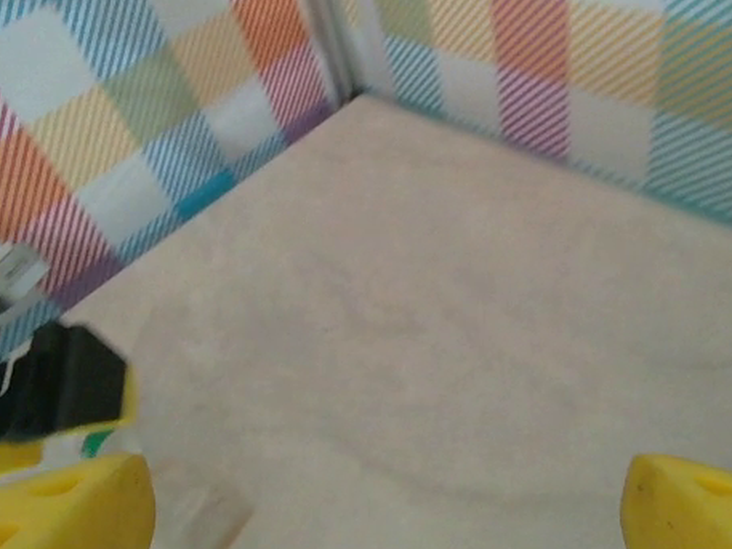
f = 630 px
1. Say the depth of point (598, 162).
That's 63.3 cm.
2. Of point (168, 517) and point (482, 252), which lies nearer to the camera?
Closer: point (168, 517)
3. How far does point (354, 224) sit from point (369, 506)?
About 29.6 cm, straight-line.
